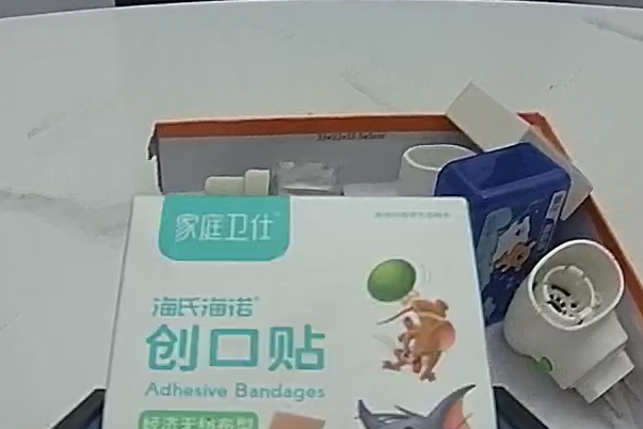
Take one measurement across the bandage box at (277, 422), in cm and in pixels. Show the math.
Actual span ≈ 6.6 cm
Endpoints: (102, 425), (493, 419)
Span in the image = √((493 − 102)² + (425 − 419)²) = 391 px
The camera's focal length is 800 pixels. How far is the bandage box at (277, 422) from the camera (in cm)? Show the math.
Distance = focal length × actual span / span in the image = 800 × 6.6 / 391 = 13.5 cm
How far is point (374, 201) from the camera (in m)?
0.16
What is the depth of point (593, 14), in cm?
67.5
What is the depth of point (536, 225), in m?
0.36
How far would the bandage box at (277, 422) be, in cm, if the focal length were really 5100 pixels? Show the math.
Distance = focal length × actual span / span in the image = 5100 × 6.6 / 391 = 86.1 cm
